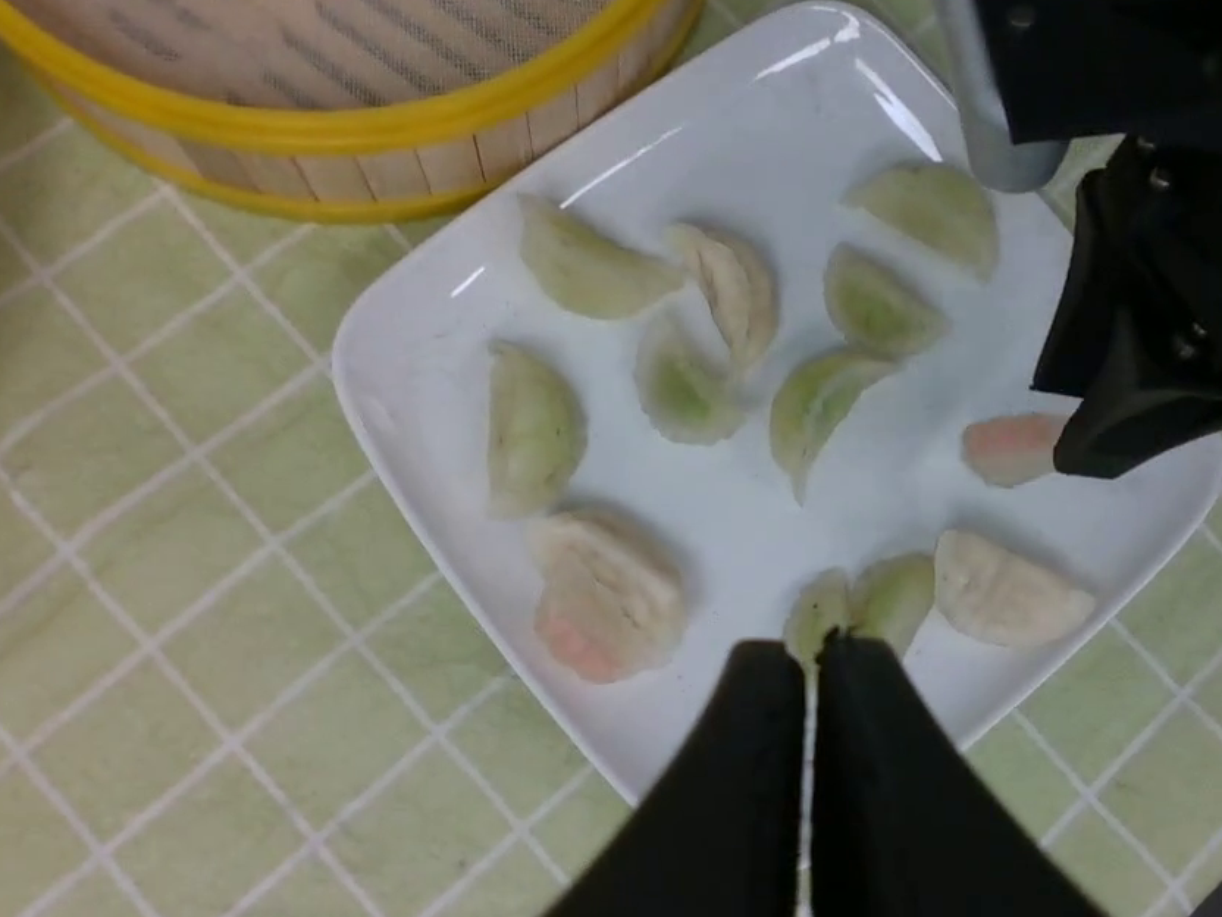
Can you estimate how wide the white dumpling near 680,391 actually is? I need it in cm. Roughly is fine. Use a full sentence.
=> The true width of the white dumpling near 680,391 is 3 centimetres.
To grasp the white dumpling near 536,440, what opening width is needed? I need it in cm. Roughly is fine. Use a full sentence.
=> To fit around the white dumpling near 536,440, the fingers should spread 3 centimetres.
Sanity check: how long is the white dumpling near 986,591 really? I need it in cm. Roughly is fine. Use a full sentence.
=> At its longest, the white dumpling near 986,591 measures roughly 5 centimetres.
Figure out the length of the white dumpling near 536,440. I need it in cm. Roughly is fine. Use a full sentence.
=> The longest side of the white dumpling near 536,440 is approximately 5 centimetres.
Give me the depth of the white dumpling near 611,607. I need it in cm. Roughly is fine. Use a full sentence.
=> The camera sees the white dumpling near 611,607 at a depth of 41 centimetres.
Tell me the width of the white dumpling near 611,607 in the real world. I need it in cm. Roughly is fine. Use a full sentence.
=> The real-world width of the white dumpling near 611,607 is close to 4 centimetres.
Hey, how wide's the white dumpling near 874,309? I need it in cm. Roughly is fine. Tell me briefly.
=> The white dumpling near 874,309 has a width of 3 centimetres.
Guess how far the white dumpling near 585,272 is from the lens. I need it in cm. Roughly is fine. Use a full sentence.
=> The white dumpling near 585,272 lies at roughly 43 centimetres from the camera.
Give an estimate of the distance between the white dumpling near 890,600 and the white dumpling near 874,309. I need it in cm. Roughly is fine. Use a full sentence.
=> The vector from the white dumpling near 890,600 to the white dumpling near 874,309 has a length of 10 centimetres.
